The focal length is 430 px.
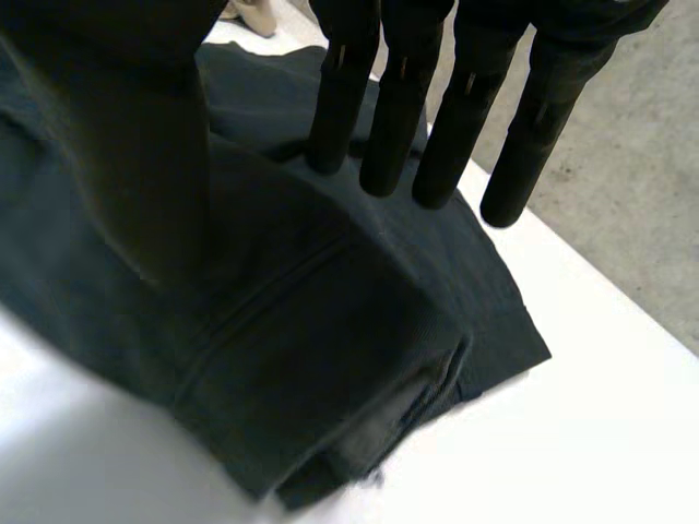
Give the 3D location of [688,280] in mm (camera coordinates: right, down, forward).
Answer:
(452, 29, 562)

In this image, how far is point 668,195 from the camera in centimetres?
54.9

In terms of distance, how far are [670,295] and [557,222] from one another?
0.567 feet

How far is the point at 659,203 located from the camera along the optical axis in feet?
1.83

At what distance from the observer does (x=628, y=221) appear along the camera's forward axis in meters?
0.58

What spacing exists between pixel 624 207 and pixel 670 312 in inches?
6.18

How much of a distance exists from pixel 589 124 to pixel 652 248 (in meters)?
0.19

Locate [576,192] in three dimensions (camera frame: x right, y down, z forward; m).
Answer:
(0.327, -0.093, 0.608)

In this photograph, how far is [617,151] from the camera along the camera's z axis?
56.7cm

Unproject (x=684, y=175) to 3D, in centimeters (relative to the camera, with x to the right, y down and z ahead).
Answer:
(42.5, -10.5, 53.5)

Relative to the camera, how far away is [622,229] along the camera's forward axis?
0.59m

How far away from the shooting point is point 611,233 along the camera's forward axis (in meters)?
0.60

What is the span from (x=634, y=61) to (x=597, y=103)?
5.8 centimetres

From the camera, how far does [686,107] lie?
516mm

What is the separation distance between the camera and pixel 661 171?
0.55m

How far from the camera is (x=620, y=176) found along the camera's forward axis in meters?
0.57
